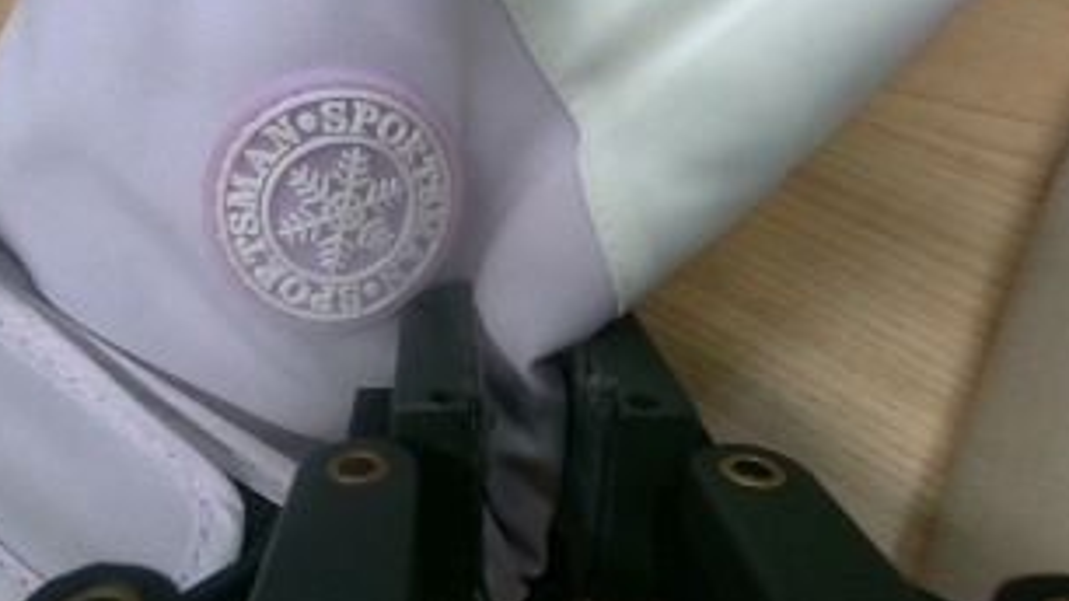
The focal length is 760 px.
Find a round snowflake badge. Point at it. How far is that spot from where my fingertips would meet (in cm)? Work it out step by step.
Where the fingertips would meet: at (495, 361), depth ≈ 11.2 cm
Round snowflake badge: at (337, 204), depth ≈ 8.7 cm
Ahead = object depth − fingertip depth = 8.7 − 11.2 = -2.5 cm
Right of the fingertips ≈ -2.0 cm
Down from the fingertips ≈ -1.9 cm
Straight-line distance = √(ahead² + right² + down²) = √((-2.5)² + (-2.0)² + (-1.9)²) = 3.7 cm
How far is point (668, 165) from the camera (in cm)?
8.5
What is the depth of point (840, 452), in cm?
11.7
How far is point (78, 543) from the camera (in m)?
0.081
